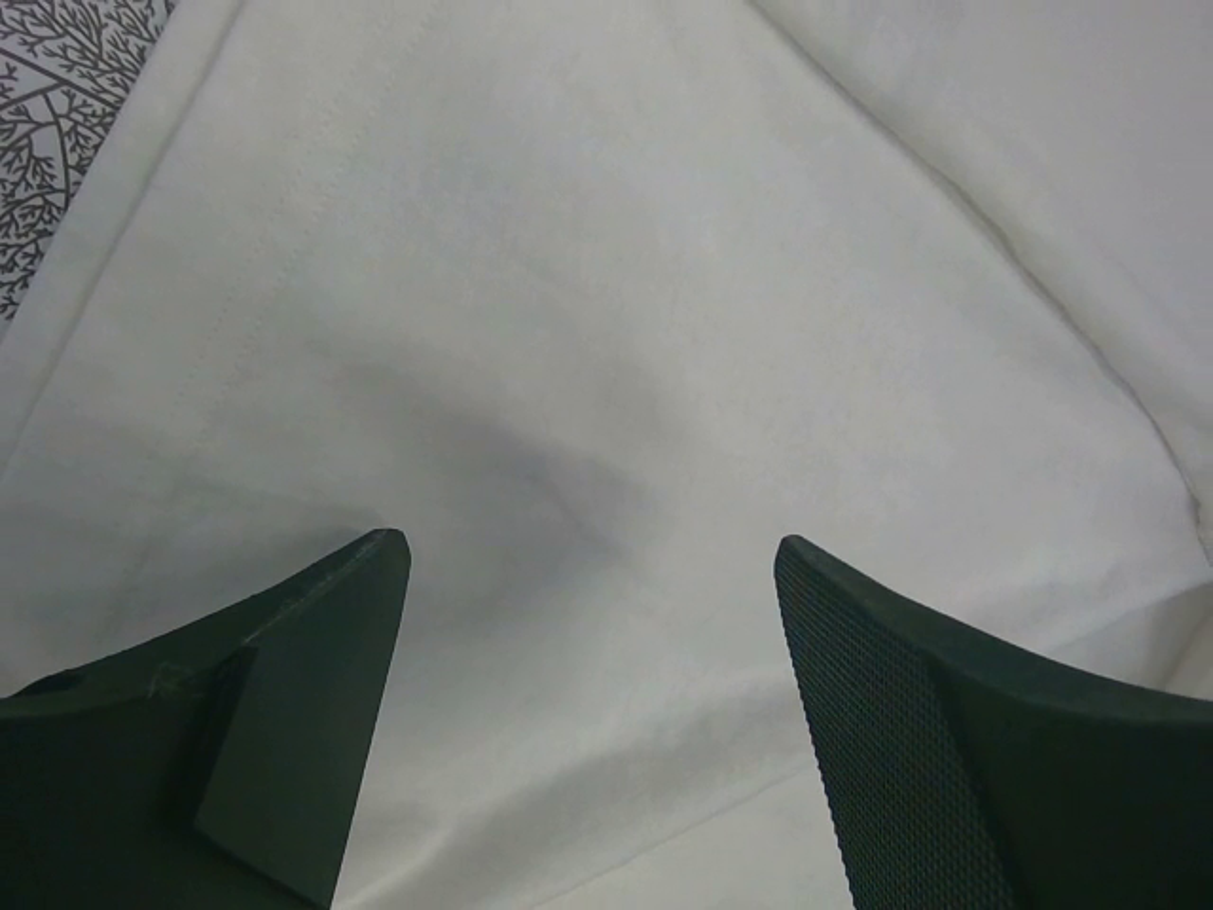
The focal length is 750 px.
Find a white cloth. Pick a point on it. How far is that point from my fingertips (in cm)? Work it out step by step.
Where the fingertips would meet: at (584, 552), depth ≈ 14.9 cm
White cloth: at (565, 292), depth ≈ 16.3 cm
Ahead = object depth - fingertip depth = 16.3 - 14.9 = 1.4 cm
Right of the fingertips ≈ -0.4 cm
Down from the fingertips ≈ -5.5 cm
Straight-line distance = sqrt(ahead^2 + right^2 + down^2) = sqrt(1.4^2 + (-0.4)^2 + (-5.5)^2) = 5.7 cm
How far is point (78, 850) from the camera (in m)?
0.060
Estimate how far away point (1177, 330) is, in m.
0.257
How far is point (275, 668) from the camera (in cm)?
9.1
